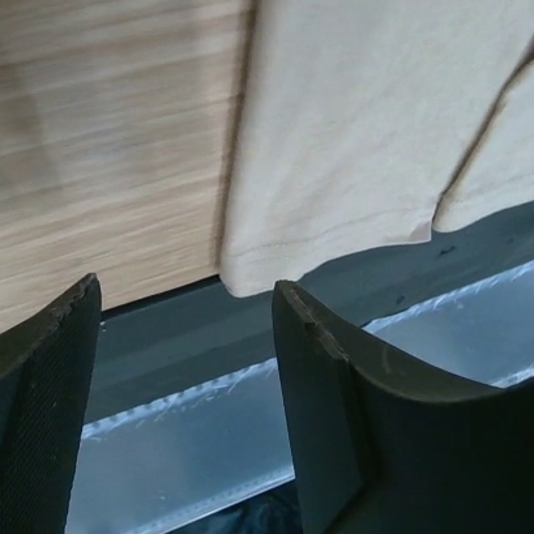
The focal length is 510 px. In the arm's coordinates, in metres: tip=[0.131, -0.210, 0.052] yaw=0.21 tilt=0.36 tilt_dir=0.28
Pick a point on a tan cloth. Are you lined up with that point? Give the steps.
Tan cloth: at (401, 15)
Where the gripper would land: (144, 186)
Gap right in the image ~ 0.088 m
Gap up in the image ~ 0.047 m
Image right, in the arm's axes = (cos(yaw), sin(yaw)) = (cos(0.21), sin(0.21)) = (0.978, 0.208)
Image up, in the arm's axes = (-sin(yaw), cos(yaw)) = (-0.208, 0.978)
Move = gap right * image right + gap up * image up = 0.088 * (0.978, 0.208) + 0.047 * (-0.208, 0.978) = (0.076, 0.064) m
Goal = tip + move = (0.131, -0.210) + (0.076, 0.064) = (0.207, -0.146) m
Distance to move = sqrt(0.076**2 + 0.064**2) = 0.099 m
Lined up (within 0.02 m)? 0.099 >= 0.02, so no
